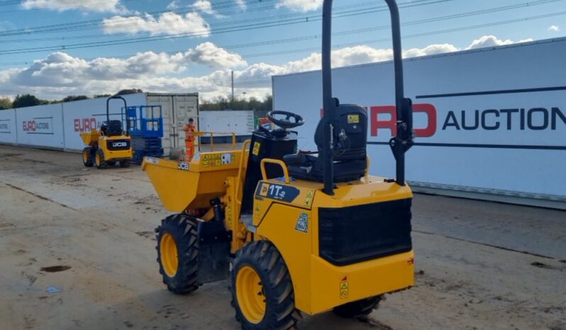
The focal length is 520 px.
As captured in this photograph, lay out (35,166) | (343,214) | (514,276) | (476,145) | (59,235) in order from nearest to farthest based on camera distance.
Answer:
(343,214) < (514,276) < (59,235) < (476,145) < (35,166)

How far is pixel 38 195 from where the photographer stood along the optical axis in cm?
1334

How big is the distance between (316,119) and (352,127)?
35.4ft

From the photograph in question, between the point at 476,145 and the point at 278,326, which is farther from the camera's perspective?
the point at 476,145

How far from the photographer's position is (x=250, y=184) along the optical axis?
193 inches

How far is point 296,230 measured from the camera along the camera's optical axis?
3934mm

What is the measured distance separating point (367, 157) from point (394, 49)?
0.92 meters

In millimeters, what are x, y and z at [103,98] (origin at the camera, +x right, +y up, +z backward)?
(-8960, 3353, -25828)

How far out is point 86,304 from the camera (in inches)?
213

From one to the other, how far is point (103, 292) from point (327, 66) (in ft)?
12.4

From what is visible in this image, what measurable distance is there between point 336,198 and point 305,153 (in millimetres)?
860

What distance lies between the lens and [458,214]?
388 inches

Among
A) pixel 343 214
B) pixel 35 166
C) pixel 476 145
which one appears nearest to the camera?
pixel 343 214

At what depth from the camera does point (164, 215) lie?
404 inches

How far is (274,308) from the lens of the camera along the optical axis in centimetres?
398

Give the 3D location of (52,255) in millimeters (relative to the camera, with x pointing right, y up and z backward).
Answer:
(-3311, -1301, -7426)

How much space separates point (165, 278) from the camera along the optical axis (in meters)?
5.76

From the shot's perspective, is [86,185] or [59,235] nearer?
[59,235]

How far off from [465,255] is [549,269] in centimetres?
103

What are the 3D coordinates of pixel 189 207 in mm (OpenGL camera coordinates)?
(-980, -440, -5383)

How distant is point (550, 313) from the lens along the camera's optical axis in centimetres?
498

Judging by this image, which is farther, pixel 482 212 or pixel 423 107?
pixel 423 107

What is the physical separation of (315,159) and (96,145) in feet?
61.1
